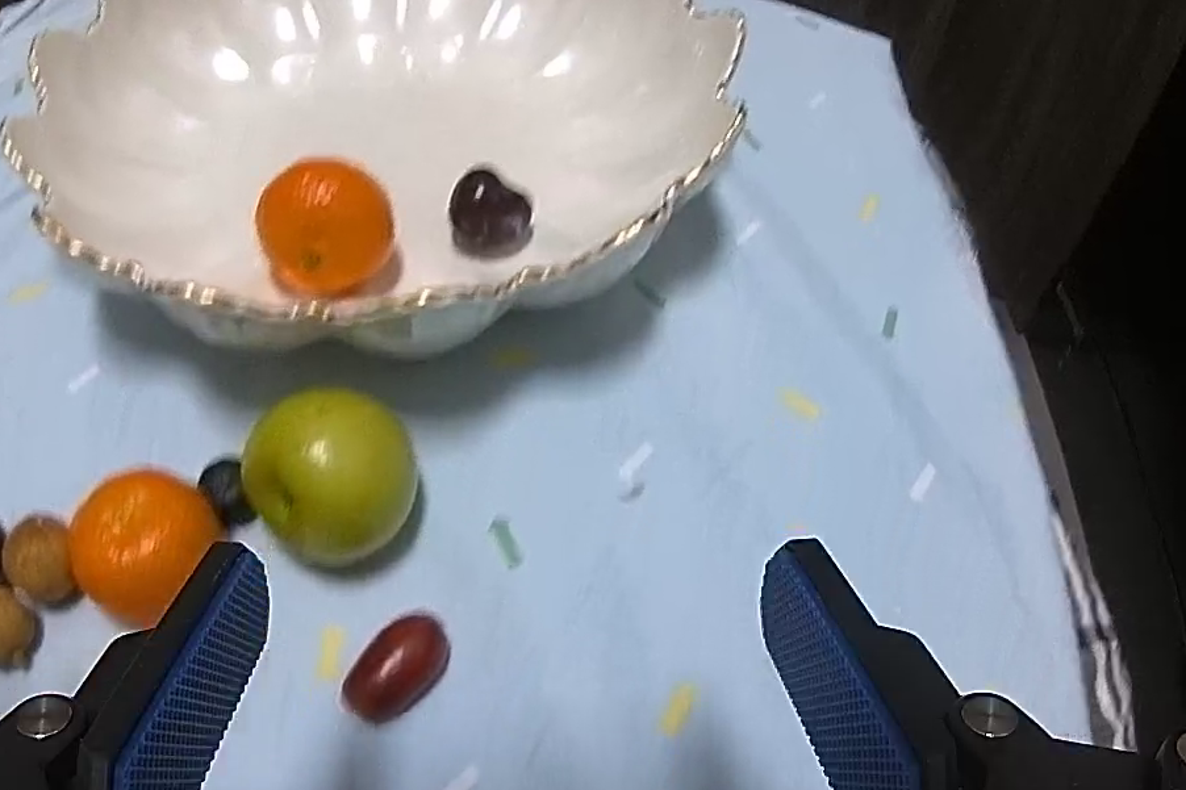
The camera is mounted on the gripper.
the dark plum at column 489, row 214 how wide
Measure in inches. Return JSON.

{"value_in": 1.2}

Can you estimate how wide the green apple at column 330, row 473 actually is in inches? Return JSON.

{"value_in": 1.9}

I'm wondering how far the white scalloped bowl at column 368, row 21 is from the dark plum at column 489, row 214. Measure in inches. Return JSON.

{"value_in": 6.4}

